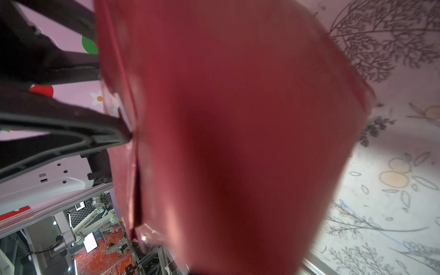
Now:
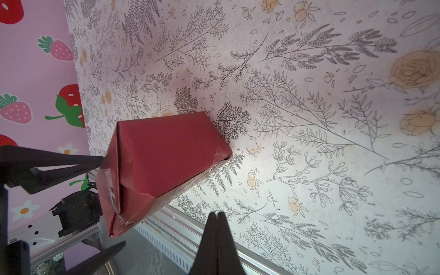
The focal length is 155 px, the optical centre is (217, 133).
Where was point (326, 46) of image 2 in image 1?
out of view
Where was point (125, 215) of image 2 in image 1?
moved
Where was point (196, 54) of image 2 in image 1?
out of view
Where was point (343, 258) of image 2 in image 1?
out of view
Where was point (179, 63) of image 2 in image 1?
out of view
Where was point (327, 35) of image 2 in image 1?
out of view
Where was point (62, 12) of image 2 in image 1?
out of view
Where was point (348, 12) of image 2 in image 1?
out of view
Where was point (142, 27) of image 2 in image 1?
out of view
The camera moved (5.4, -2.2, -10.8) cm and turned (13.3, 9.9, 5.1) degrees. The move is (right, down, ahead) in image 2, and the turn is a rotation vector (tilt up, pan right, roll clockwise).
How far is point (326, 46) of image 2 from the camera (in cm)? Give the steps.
In image 1: out of view, so can't triangulate
Depth by eye: about 15.1 cm
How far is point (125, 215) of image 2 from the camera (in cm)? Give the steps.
In image 1: it moved, so can't triangulate
Depth by eye: about 16.1 cm
